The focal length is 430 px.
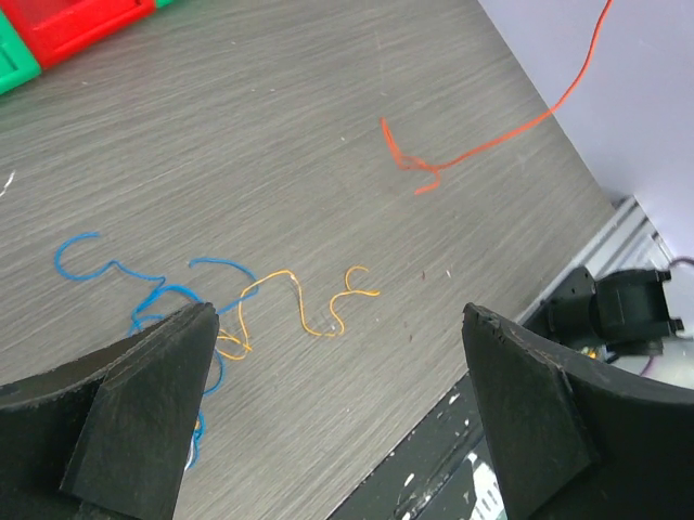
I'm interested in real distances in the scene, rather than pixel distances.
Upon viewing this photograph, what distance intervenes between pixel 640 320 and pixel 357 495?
31.4 centimetres

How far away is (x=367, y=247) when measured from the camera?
0.451m

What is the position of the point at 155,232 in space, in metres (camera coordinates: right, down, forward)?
(-0.166, -0.026, 0.365)

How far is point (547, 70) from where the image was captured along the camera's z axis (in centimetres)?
66.4

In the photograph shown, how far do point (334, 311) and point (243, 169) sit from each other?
165mm

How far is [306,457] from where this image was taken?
367 mm

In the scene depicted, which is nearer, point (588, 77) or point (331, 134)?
point (331, 134)

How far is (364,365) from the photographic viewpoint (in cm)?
41.4

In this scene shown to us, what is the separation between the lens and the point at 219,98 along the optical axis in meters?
0.425

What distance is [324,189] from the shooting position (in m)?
0.448

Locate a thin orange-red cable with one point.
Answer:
[483, 146]

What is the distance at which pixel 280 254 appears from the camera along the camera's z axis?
1.338 feet

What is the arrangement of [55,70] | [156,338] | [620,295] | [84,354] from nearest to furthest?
[156,338], [84,354], [55,70], [620,295]

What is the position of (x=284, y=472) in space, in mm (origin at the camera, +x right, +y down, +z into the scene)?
(-54, 178, 357)

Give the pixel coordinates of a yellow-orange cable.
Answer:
[304, 315]

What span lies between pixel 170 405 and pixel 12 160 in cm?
33.4

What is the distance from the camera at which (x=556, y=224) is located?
594 mm

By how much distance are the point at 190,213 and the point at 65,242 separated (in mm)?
99

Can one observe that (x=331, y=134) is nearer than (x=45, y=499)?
No

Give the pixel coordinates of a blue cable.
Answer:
(152, 295)
